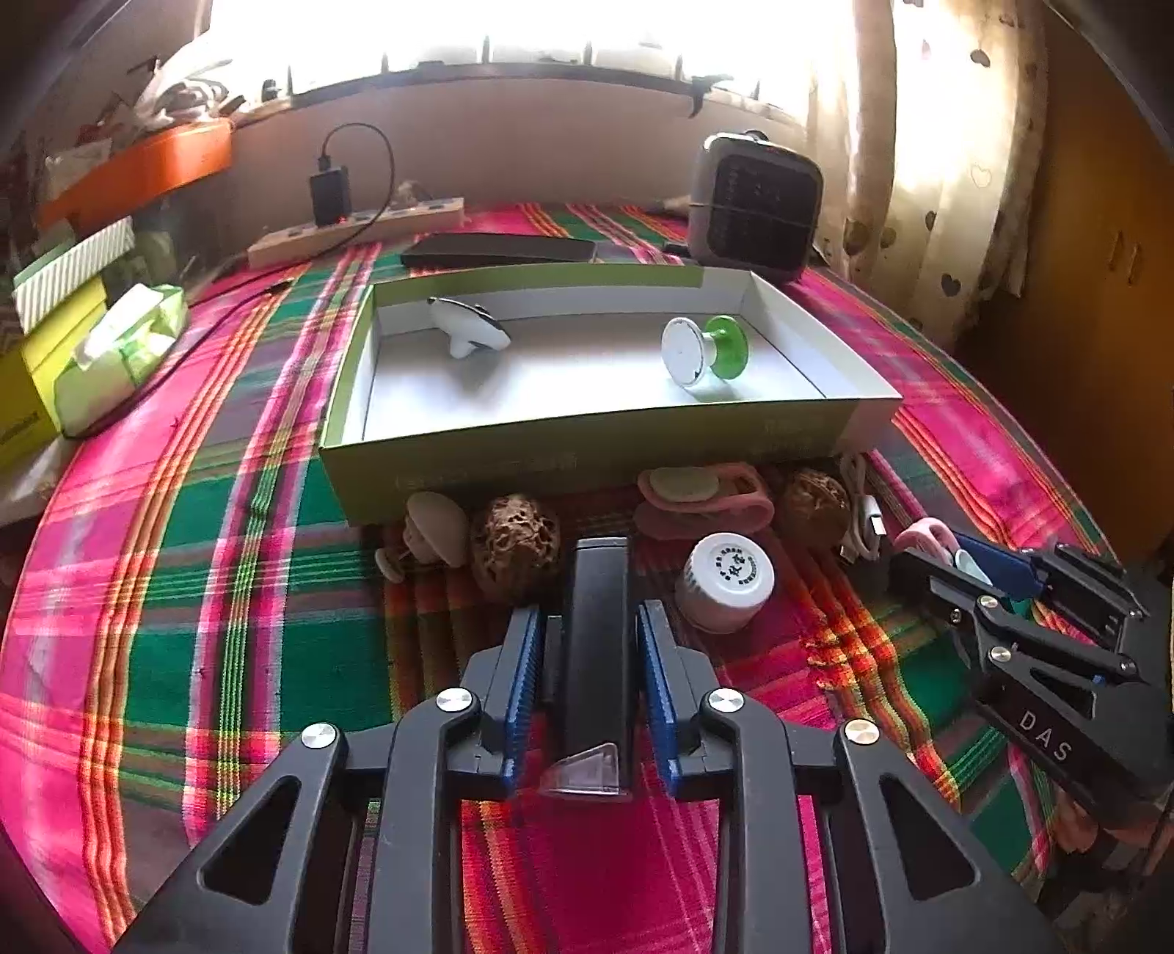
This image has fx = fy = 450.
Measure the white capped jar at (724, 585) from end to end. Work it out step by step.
True size ≈ 3.1 cm
Endpoints: (702, 631), (748, 538)
Size in the image = sqrt((748 - 702)^2 + (631 - 538)^2) = 104 px
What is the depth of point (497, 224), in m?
0.428
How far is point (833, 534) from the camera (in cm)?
14.5
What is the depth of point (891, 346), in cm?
31.1
